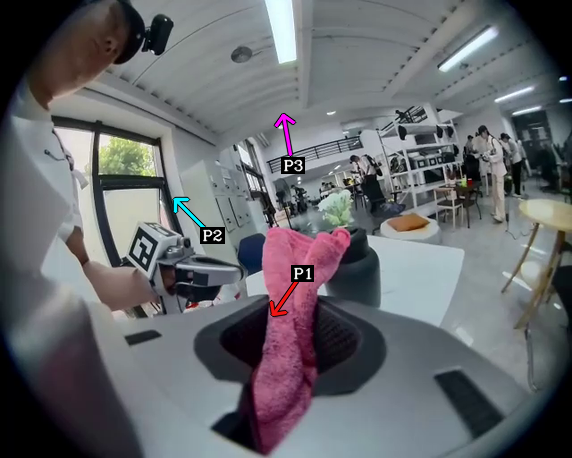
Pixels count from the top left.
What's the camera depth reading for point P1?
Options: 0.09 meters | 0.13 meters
0.09 meters
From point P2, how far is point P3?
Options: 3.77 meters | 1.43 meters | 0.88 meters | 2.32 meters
2.32 meters
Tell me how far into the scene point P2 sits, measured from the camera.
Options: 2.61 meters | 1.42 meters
1.42 meters
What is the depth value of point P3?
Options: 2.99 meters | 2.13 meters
2.13 meters
